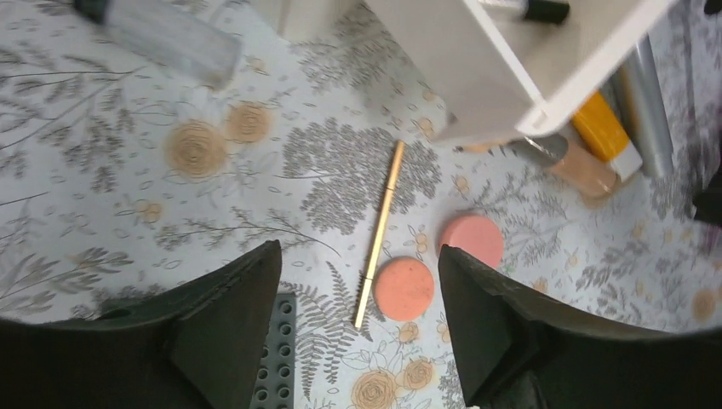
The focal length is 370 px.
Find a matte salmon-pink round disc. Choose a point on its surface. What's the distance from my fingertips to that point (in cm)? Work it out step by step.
Where the fingertips would meet: at (357, 254), depth ≈ 14.9 cm
Matte salmon-pink round disc: at (404, 280), depth ≈ 29.9 cm
Forward = object depth - fingertip depth = 29.9 - 14.9 = 15.0 cm
Right of the fingertips ≈ 3.7 cm
Down from the fingertips ≈ 4.0 cm
Distance = sqrt(forward^2 + right^2 + down^2) = sqrt(15.0^2 + 3.7^2 + 4.0^2) = 16.0 cm
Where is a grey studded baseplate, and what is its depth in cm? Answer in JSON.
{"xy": [274, 381], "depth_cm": 27.2}
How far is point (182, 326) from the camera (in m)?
0.070
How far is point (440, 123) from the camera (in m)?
0.310
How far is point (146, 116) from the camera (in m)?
0.245
